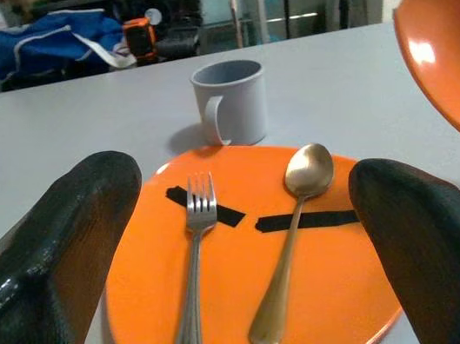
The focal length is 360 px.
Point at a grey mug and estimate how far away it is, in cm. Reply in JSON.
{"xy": [232, 100], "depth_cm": 37.4}
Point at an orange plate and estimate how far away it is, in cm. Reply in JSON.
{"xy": [318, 274], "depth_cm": 22.8}
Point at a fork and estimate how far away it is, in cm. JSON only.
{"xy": [195, 248], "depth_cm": 26.3}
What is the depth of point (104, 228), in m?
0.079
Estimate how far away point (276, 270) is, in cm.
23.4
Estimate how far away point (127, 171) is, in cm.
9.2
